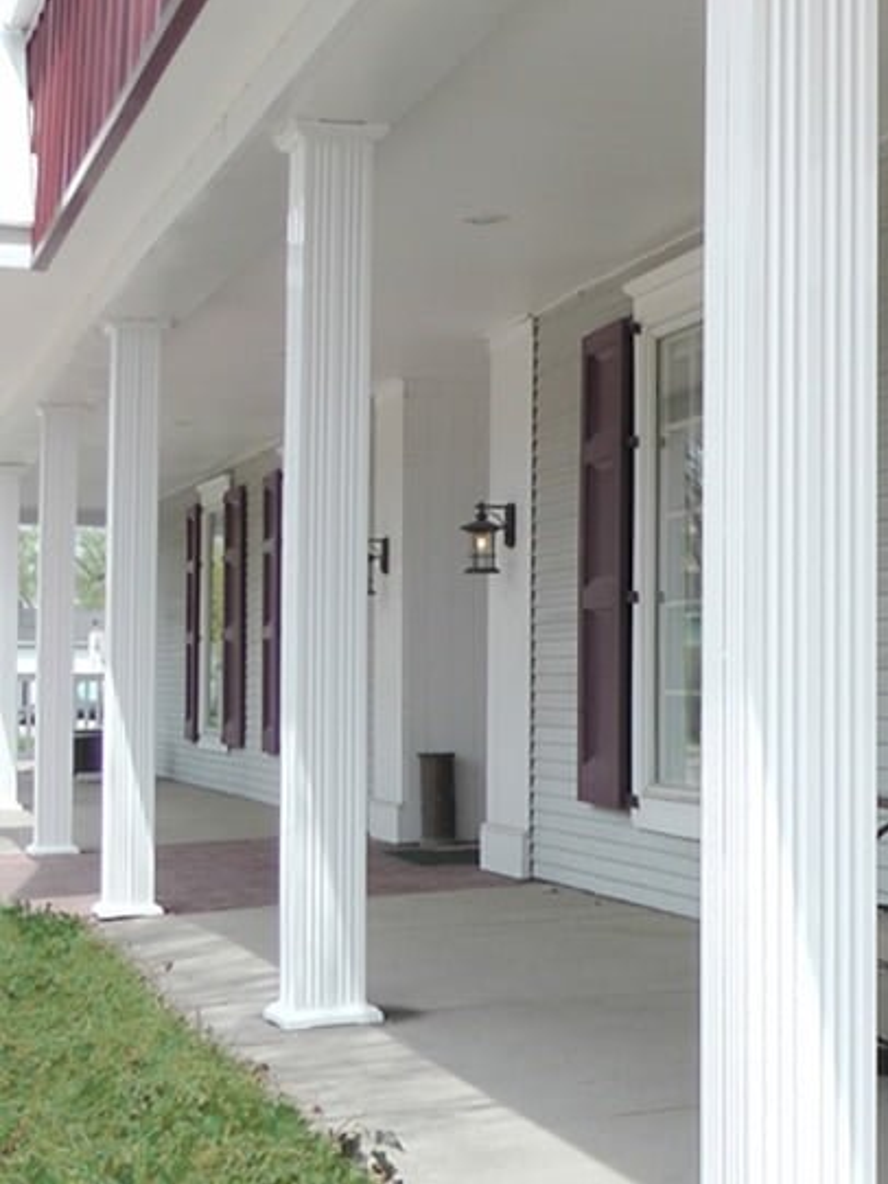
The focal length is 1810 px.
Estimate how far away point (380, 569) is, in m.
9.914
